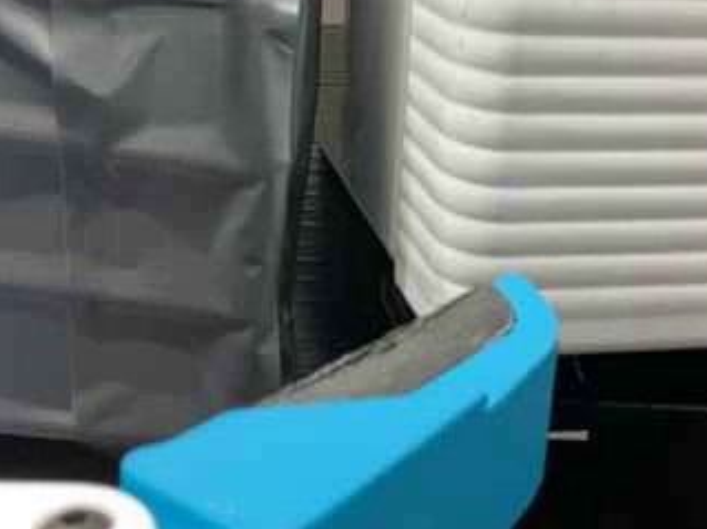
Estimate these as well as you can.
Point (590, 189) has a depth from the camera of 189mm.
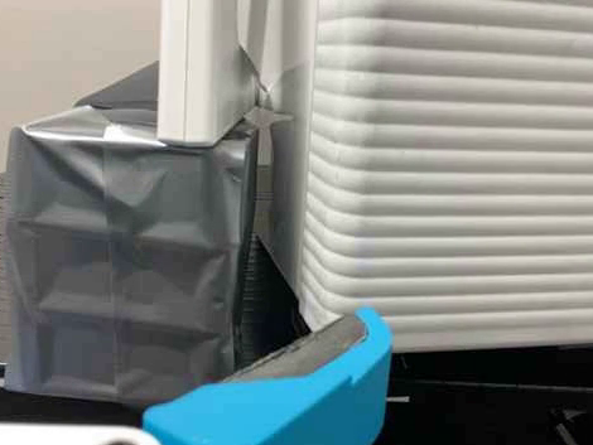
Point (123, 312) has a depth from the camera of 215mm.
